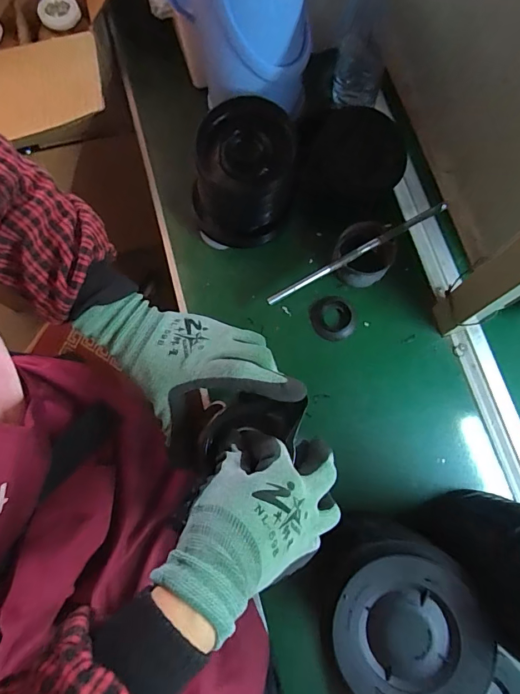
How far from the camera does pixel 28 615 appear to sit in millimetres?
381

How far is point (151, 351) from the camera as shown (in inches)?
14.10

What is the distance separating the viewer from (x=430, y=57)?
481mm

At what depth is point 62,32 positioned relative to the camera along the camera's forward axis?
596mm

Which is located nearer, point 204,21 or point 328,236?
point 204,21

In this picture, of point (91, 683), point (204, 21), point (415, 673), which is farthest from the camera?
point (204, 21)

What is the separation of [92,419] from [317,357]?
280 mm

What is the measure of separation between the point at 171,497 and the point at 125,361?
17.4 centimetres

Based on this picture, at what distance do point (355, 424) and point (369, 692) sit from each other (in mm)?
272

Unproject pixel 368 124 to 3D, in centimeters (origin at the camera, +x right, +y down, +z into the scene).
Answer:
(13.4, -27.4, 52.1)

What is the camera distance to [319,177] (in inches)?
21.00

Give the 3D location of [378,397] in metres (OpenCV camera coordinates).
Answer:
(0.148, 0.063, 0.526)

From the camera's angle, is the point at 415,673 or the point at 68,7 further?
the point at 68,7

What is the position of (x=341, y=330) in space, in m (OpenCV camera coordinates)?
(0.105, -0.021, 0.547)

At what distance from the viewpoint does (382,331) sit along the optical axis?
543 mm

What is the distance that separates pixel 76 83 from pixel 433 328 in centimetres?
53.0

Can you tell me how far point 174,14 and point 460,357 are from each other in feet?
1.793

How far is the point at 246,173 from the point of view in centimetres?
52.3

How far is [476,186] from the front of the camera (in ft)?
1.519

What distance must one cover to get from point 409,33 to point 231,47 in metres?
0.211

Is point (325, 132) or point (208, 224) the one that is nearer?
point (325, 132)

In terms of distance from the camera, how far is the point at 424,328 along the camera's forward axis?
1.764 feet

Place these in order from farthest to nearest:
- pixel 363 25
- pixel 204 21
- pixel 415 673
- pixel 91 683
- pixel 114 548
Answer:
pixel 363 25 > pixel 204 21 > pixel 114 548 > pixel 415 673 > pixel 91 683
